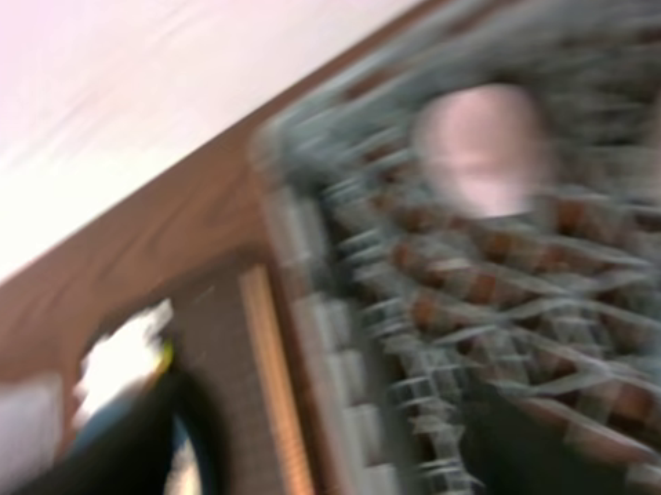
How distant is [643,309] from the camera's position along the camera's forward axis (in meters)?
0.30

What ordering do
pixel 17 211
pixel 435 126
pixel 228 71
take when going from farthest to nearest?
1. pixel 17 211
2. pixel 228 71
3. pixel 435 126

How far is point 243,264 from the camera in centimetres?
48.8

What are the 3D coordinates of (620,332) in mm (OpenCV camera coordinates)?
(194, 57, 305)

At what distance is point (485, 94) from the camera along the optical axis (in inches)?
11.52

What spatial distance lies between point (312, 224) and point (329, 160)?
0.302 ft

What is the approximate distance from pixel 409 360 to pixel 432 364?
0.062ft

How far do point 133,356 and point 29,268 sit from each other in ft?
1.12

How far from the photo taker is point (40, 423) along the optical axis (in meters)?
0.57

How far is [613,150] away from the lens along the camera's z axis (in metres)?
0.34

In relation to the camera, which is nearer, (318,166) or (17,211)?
(318,166)

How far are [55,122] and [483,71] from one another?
0.44m

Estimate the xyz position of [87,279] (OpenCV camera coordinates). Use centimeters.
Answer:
(-34.2, 4.5, 61.6)

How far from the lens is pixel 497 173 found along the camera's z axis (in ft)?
0.96

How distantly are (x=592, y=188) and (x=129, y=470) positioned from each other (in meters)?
0.35

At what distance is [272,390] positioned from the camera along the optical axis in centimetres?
42.9

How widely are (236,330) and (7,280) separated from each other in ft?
1.65

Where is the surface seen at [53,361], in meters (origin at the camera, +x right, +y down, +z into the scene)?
(-0.386, 0.159, 0.606)

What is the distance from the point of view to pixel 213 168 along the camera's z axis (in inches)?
21.78

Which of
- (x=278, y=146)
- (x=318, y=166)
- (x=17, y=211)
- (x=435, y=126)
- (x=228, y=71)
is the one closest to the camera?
(x=435, y=126)

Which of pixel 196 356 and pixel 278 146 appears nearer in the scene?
pixel 278 146

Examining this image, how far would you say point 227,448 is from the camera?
1.438 feet

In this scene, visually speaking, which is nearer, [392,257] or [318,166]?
[392,257]
